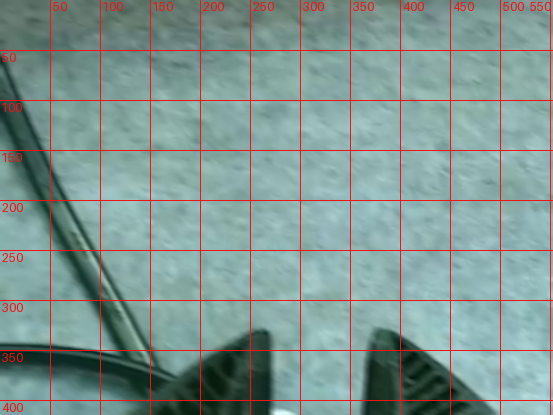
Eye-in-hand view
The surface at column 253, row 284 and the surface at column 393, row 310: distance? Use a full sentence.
The Euclidean distance from the surface at column 253, row 284 to the surface at column 393, row 310 measures 0.037 m.

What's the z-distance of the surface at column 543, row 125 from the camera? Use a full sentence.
Looking through the camera, the surface at column 543, row 125 is about 0.212 m away.

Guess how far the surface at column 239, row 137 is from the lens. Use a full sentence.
The camera sees the surface at column 239, row 137 at a depth of 0.185 m.

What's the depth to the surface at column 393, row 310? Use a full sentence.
From where the picture was taken, the surface at column 393, row 310 is about 0.166 m away.

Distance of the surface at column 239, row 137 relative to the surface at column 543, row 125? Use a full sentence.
A straight line from the surface at column 543, row 125 to the surface at column 239, row 137 would be 0.104 m long.

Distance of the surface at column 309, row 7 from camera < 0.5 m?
yep

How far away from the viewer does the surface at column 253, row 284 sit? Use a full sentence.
Looking through the camera, the surface at column 253, row 284 is about 0.163 m away.

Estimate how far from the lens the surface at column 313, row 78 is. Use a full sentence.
The range from the camera to the surface at column 313, row 78 is 0.202 m.

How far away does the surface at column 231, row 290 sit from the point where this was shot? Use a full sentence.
Measured from the camera, the surface at column 231, row 290 is 0.161 m away.

